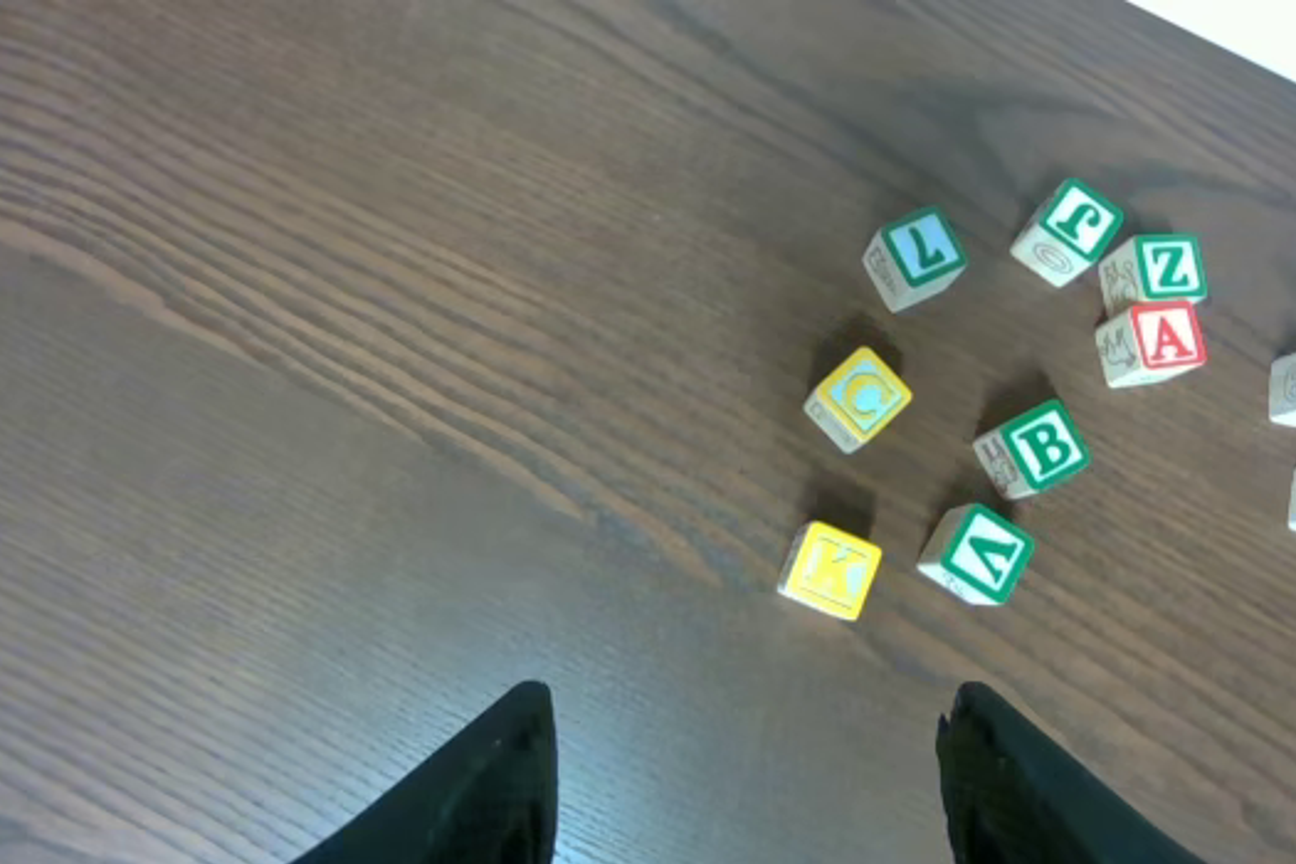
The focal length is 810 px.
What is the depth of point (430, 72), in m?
0.362
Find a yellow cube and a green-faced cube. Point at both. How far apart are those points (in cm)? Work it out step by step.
Yellow cube: pixel (833, 559), depth ~ 30.9 cm
Green-faced cube: pixel (917, 260), depth ~ 33.4 cm
Difference across the image ~ 12.6 cm
Depth difference = 33.4 - 30.9 = 2.5 cm
Total distance = sqrt(difference across the image**2 + depth difference**2) = sqrt(12.6**2 + 2.5**2) = 12.8 cm
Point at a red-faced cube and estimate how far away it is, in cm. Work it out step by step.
Position in the image: (1151, 336)
Opposite edges: (1141, 305), (1160, 382)
Size in the image = sqrt((1160 - 1141)**2 + (382 - 305)**2) = 79 px
Physical size ~ 3.4 cm
Depth = focal length * physical size / size in the image = 810 * 3.4 / 79 = 34.9 cm
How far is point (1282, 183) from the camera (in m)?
0.393
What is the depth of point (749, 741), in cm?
32.3
